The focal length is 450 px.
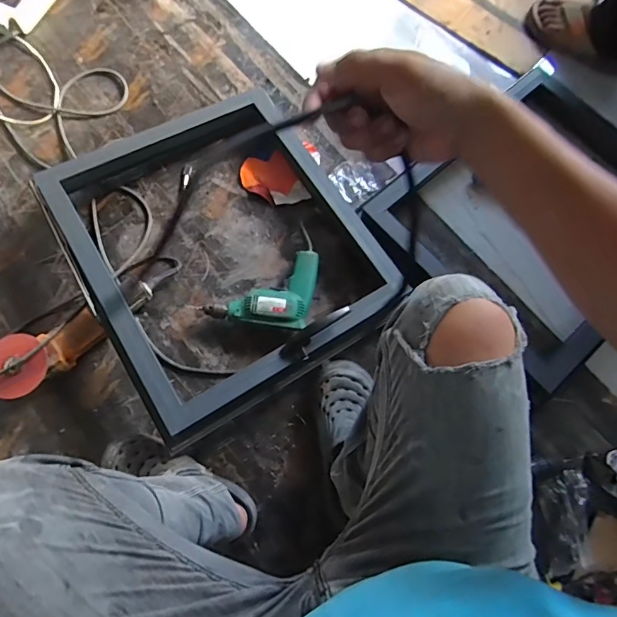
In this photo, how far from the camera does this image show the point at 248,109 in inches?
37.13

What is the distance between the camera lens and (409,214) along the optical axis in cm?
90.0

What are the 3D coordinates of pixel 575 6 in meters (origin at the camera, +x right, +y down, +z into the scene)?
(0.629, -0.710, 1.049)

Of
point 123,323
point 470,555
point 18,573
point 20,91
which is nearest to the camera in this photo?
point 18,573

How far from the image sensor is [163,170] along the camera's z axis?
926 millimetres

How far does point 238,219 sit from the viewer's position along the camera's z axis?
0.919m

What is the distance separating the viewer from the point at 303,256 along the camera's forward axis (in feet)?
2.781

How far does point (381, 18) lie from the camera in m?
1.162

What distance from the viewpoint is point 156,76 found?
3.334 feet

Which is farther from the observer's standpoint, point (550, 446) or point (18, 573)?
point (550, 446)

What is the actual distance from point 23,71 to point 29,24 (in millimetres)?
121

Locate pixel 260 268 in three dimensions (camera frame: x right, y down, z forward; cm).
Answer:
(-9.6, -8.0, 88.6)

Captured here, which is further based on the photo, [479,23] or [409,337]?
[479,23]

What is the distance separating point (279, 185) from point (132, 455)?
0.579 metres

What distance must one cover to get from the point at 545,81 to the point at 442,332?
85.5 cm

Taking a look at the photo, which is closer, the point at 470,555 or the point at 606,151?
the point at 470,555

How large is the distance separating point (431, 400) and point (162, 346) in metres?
0.575

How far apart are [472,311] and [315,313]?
1.537ft

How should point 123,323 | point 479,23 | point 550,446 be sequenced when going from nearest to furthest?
point 123,323 < point 550,446 < point 479,23

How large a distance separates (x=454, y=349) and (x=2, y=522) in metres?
0.391

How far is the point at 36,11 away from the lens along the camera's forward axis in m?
1.028

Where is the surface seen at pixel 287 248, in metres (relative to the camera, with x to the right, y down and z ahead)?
(-0.042, -0.120, 0.885)

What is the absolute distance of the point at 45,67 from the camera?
3.295 ft
